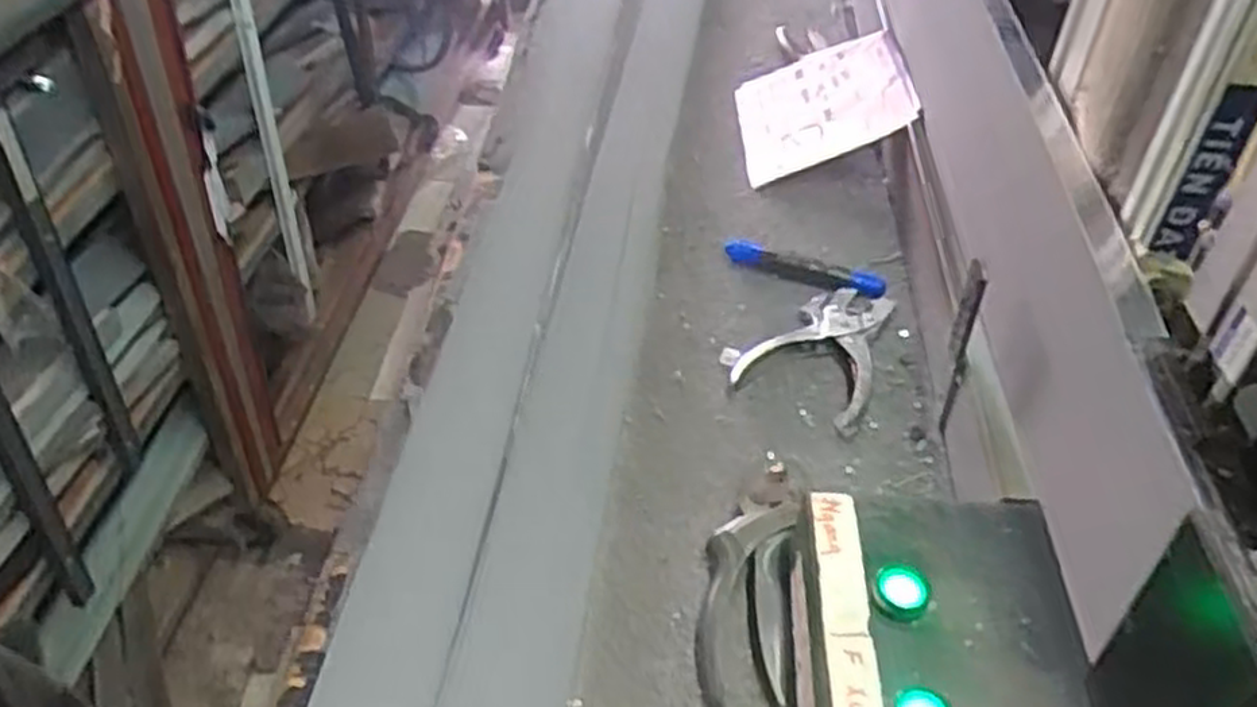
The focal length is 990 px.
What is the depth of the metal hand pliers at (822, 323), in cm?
76.5
